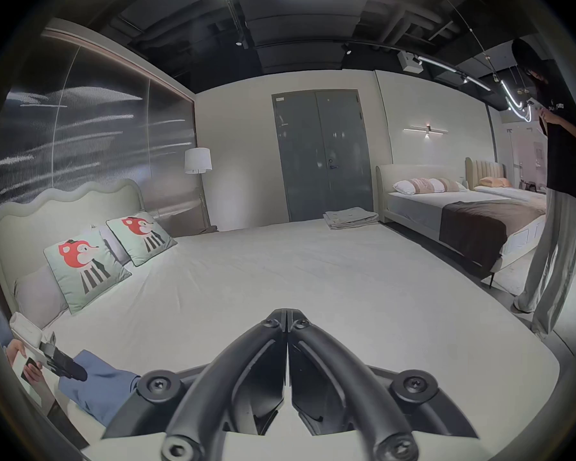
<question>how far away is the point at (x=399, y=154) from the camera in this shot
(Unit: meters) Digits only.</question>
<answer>2.588</answer>
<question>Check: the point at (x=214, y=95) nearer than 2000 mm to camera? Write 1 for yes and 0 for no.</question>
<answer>0</answer>
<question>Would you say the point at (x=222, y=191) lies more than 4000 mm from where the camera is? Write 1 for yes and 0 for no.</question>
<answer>0</answer>
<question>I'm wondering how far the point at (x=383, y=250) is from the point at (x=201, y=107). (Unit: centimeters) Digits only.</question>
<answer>348.7</answer>
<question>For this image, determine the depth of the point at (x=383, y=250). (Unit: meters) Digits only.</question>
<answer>0.660</answer>
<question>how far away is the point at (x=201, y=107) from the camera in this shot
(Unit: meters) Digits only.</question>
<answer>2.524</answer>
